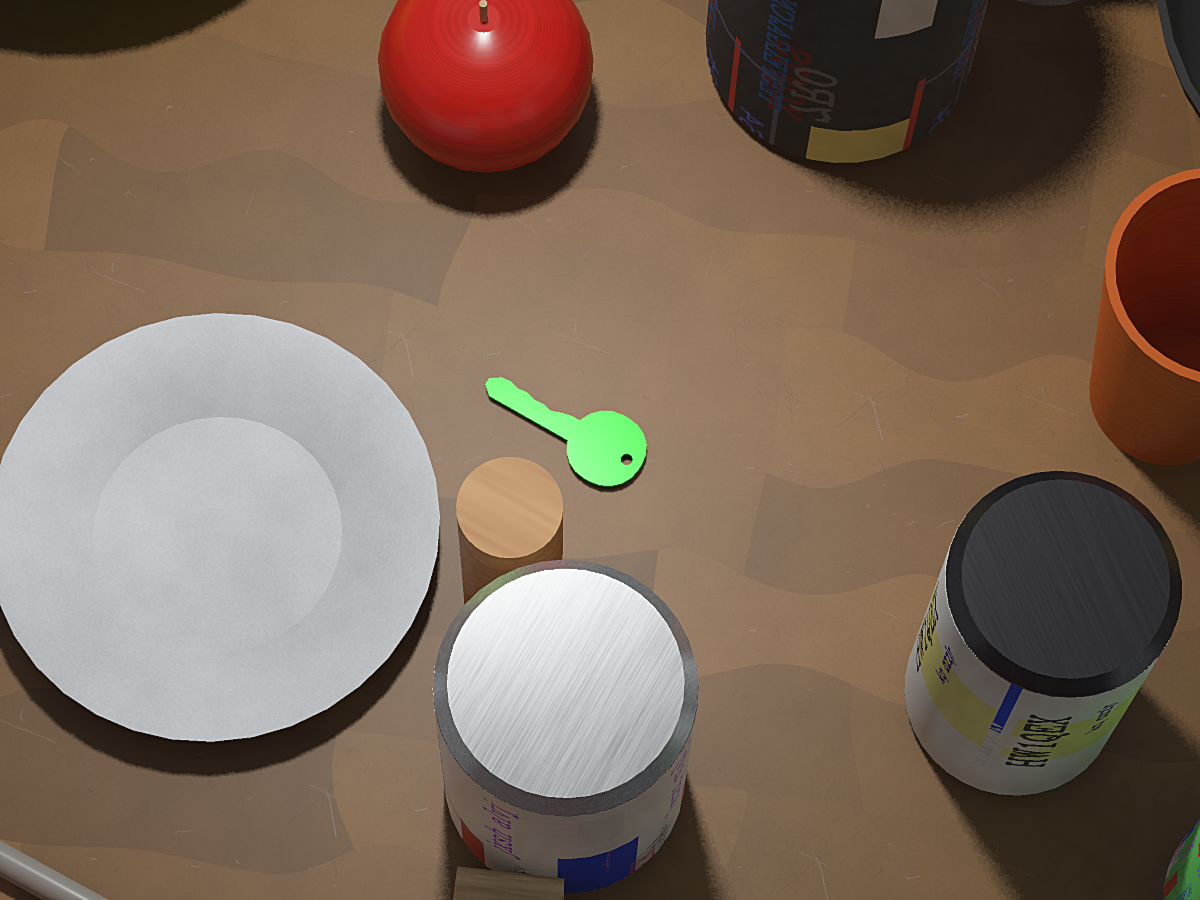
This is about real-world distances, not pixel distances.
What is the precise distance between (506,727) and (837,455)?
0.193 m

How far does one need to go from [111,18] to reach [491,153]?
0.491 feet

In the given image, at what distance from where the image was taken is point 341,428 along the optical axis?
1.045 meters

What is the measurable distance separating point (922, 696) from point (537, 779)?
143mm

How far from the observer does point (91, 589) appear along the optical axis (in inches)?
40.57

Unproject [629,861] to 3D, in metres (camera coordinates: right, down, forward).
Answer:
(0.009, 0.123, 0.984)

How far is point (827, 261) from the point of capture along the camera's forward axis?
1078 millimetres

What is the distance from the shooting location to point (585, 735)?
2.985 feet

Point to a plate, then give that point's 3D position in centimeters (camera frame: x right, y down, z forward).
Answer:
[215,527], at (-12.1, 2.4, 104.0)

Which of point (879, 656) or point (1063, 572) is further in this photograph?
point (879, 656)

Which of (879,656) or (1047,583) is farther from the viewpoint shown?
(879,656)

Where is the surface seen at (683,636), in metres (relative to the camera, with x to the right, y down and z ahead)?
(0.023, 0.052, 0.923)

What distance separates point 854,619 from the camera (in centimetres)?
103.7

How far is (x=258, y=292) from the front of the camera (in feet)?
3.517

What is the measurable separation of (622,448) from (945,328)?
0.373ft

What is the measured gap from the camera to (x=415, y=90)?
104.1 cm

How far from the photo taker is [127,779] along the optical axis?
1.016 metres

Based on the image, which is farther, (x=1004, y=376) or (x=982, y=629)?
(x=1004, y=376)
